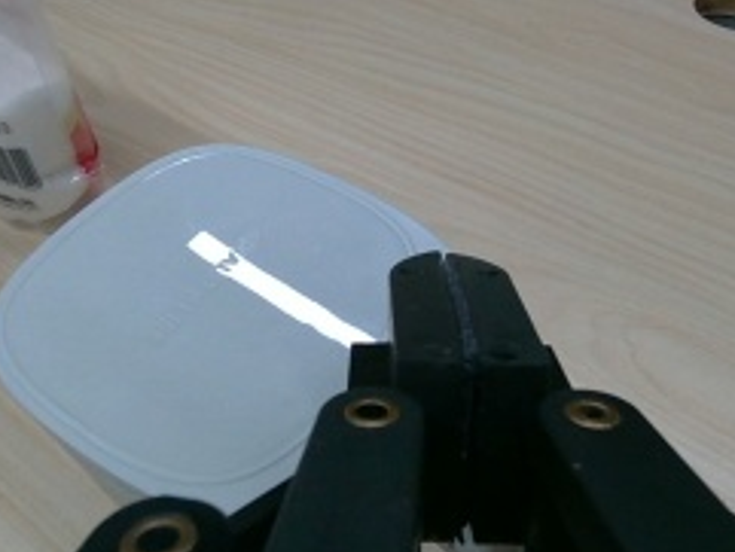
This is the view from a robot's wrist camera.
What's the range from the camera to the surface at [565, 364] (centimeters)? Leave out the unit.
25
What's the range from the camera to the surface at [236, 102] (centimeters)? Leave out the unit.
35
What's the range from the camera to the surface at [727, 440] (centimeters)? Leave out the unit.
22
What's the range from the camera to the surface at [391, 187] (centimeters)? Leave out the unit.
31
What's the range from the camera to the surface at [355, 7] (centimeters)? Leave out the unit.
41
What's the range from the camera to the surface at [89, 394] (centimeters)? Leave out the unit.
14
